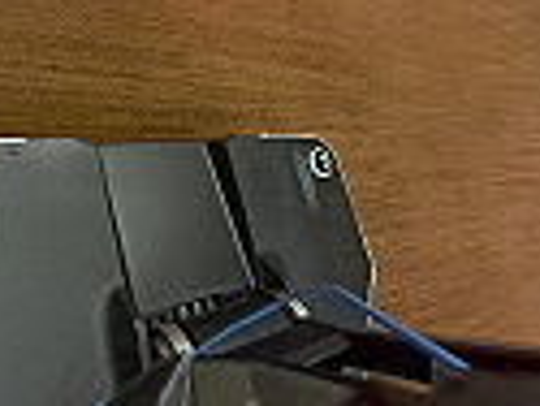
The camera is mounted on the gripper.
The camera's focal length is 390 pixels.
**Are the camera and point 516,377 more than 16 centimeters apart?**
Yes

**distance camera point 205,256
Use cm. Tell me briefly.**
Depth: 55.3 centimeters.

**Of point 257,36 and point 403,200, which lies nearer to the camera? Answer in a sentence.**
It's point 257,36.

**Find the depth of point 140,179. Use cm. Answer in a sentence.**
I'd say 55.0 centimeters.

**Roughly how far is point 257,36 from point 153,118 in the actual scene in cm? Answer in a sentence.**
The distance is about 35.0 centimeters.

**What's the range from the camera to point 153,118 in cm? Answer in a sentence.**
The depth is 79.9 centimeters.

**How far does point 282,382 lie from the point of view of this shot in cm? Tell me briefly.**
27.3 centimeters, roughly.

